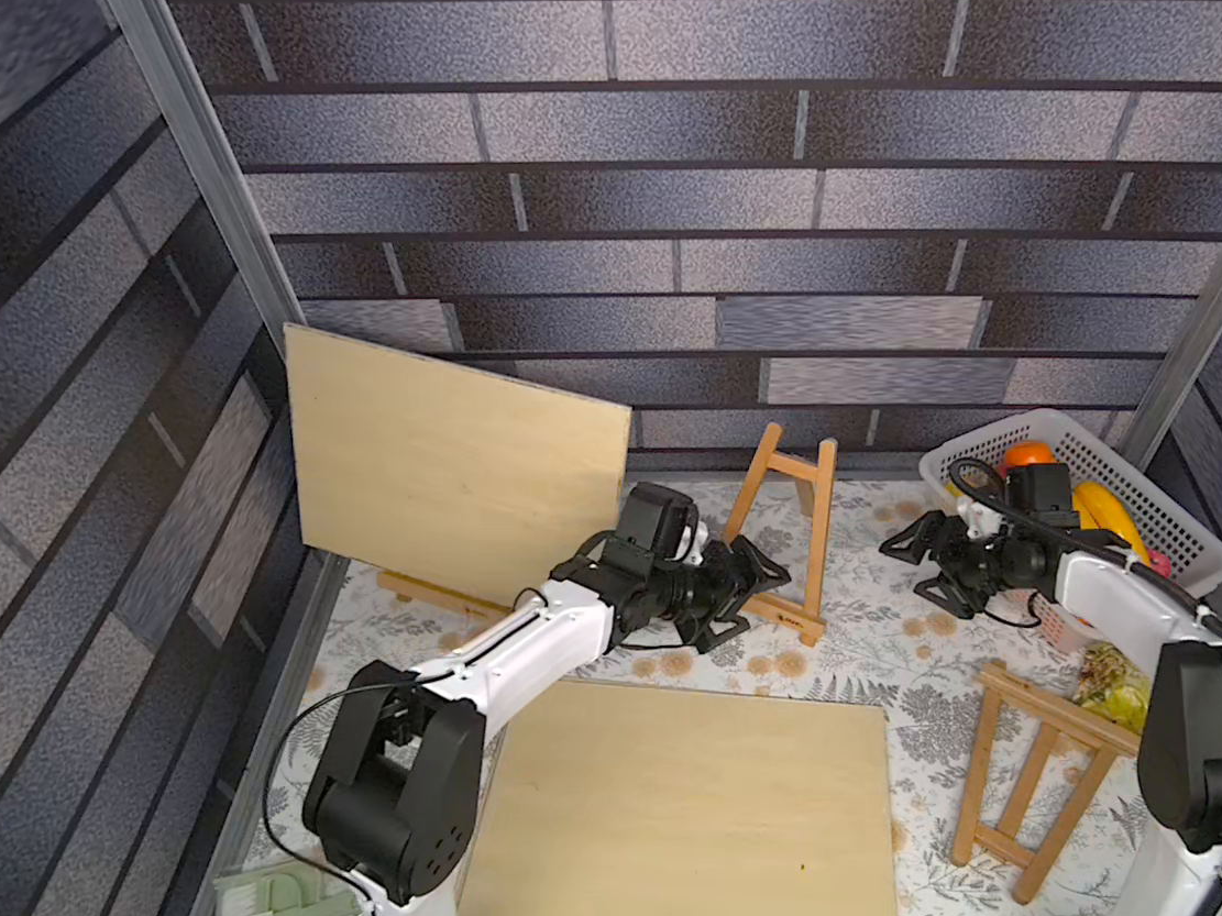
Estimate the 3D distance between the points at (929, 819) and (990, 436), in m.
0.558
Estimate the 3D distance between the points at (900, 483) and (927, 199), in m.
0.427
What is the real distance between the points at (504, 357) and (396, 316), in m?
0.146
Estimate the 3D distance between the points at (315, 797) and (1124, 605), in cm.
59.9
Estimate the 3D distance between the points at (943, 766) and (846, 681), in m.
0.153
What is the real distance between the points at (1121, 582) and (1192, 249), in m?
0.592
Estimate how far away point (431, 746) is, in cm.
48.5
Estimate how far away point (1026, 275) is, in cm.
102.2
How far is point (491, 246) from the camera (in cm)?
98.7
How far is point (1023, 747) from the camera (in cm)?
95.4
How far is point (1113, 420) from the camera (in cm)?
120.0
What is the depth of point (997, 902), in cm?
84.2
